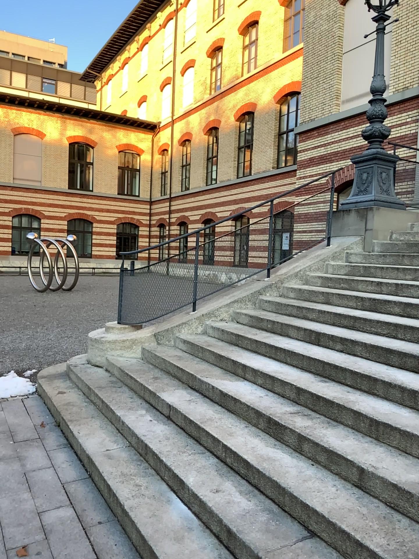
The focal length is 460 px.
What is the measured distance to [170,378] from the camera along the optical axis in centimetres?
445

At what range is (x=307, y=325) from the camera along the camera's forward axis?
171 inches

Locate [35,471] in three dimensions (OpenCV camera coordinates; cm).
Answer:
(-128, 146, 342)

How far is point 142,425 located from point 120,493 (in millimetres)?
776

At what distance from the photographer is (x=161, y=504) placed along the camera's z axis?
2750 mm

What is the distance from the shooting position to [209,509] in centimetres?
251

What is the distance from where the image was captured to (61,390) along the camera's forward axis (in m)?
4.97

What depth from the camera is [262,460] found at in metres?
2.72

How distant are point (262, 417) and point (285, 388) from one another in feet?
1.30

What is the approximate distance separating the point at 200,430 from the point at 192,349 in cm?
156

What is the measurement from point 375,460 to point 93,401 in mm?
2809

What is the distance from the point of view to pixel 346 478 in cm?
249

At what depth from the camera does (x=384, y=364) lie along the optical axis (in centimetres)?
337

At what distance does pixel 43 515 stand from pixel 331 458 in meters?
1.80

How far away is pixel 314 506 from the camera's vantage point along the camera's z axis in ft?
7.51

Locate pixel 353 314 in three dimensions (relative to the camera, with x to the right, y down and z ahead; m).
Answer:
(1.34, 0.38, 4.29)

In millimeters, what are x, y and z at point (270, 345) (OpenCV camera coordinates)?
(581, 671, 4340)
